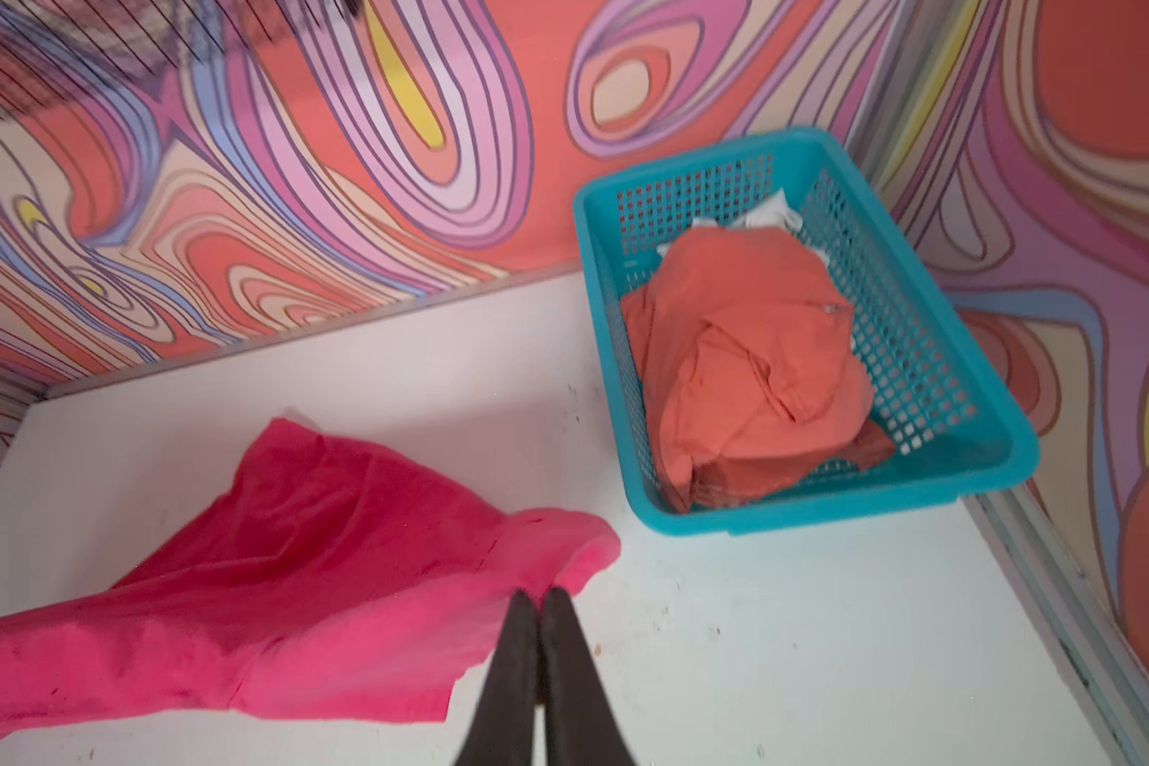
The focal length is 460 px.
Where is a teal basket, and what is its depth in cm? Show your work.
Pixel: (947, 411)
Edge pixels: (602, 367), (946, 301)
Size in pixels = sqrt((946 - 602)**2 + (367 - 301)**2) = 350 px
Actual size ~ 26.6 cm
Distance = focal length * actual size / size in pixels = 460 * 26.6 / 350 = 35.0 cm
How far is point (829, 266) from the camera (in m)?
0.47
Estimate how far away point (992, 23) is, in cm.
36.4
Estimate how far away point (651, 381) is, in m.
0.46
